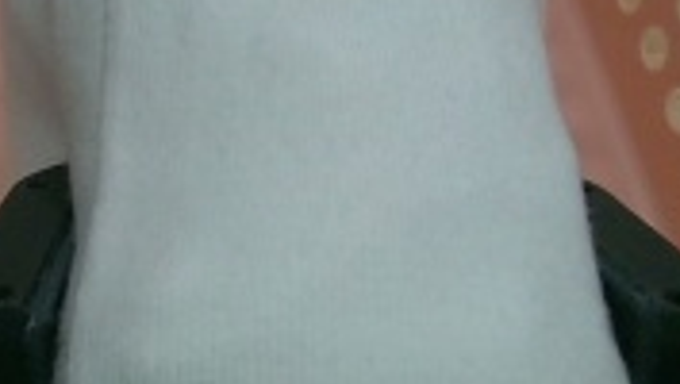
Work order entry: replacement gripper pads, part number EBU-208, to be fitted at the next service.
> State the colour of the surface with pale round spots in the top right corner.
It is orange-pink.
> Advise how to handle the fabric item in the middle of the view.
Grip it gently from both sides.
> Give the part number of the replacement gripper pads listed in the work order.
EBU-208
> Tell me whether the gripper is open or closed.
The gripper is open, with its two jaws spread apart.
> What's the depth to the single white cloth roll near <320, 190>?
6.6 centimeters from the camera.
